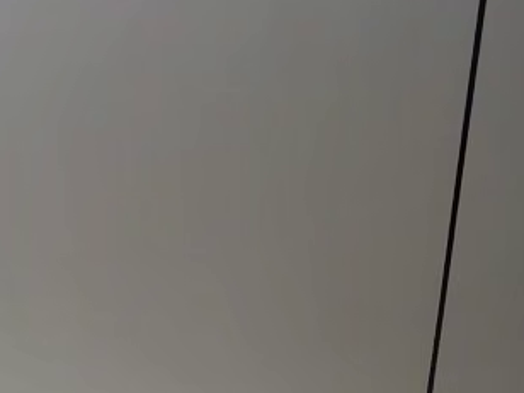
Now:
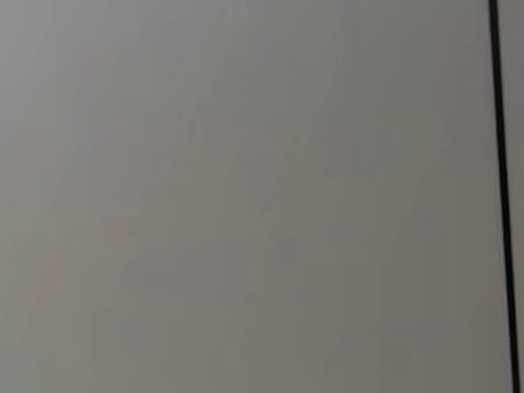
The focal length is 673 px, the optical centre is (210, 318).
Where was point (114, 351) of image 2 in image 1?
[155, 121]
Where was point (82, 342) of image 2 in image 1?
[130, 111]
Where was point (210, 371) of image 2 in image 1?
[228, 146]
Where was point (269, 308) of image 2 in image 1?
[282, 99]
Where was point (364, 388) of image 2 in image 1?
[344, 172]
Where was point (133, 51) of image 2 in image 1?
out of view
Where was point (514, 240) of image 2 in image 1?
[474, 66]
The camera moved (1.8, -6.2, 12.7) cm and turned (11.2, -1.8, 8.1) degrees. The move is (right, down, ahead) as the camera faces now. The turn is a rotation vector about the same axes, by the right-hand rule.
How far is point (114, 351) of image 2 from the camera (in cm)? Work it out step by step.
Match in image 1: (155, 121)
Lens distortion: small
Without the rotation = (155, 121) rotated by (-11.2, 1.8, -8.1) degrees = (161, 265)
Disparity in y = 265 − 351 = -86 px
Pixels from centre = 265 − 318 = -53 px
Depth = (focal length × move down − pixels from centre × move ahead) ÷ disparity = (673 × (-6.2) − (-53) × 12.7) ÷ (-86) = (-4172.6 − (-673.1)) ÷ (-86) = -3499.5 ÷ (-86) = 40.7 cm
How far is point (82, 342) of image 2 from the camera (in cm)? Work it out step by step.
Match in image 1: (130, 111)
Lens distortion: small
Without the rotation = (130, 111) rotated by (-11.2, 1.8, -8.1) degrees = (136, 260)
Disparity in y = 260 − 342 = -82 px
Pixels from centre = 260 − 318 = -58 px
Depth = (focal length × move down − pixels from centre × move ahead) ÷ disparity = (673 × (-6.2) − (-58) × 12.7) ÷ (-82) = (-4172.6 − (-736.6)) ÷ (-82) = -3436 ÷ (-82) = 41.9 cm
